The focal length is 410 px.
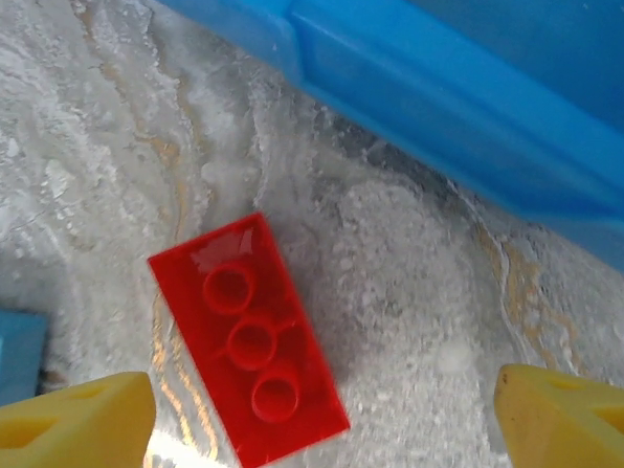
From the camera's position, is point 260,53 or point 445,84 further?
point 260,53

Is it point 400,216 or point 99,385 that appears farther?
point 400,216

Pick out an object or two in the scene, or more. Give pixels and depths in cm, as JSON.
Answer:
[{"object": "red brick", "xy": [250, 351], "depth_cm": 11.1}]

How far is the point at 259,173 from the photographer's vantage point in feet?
0.418

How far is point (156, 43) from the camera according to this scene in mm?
124

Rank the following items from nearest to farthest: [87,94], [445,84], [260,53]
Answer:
[445,84] < [260,53] < [87,94]

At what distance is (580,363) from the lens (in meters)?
0.135

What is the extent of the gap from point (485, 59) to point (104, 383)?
0.317 feet

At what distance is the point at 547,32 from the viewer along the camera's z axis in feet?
0.412

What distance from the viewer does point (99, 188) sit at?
0.126 metres

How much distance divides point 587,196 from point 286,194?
80 mm

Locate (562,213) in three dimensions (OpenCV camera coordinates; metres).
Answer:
(0.057, -0.005, 0.090)

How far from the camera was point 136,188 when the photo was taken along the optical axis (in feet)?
0.415

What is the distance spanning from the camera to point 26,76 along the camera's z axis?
12.3cm

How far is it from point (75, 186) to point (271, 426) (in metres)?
0.092

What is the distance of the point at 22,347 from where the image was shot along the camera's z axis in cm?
11.3

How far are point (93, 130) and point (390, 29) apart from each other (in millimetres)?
97

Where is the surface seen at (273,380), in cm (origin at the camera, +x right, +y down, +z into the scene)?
(-1.0, 4.0, 11.1)
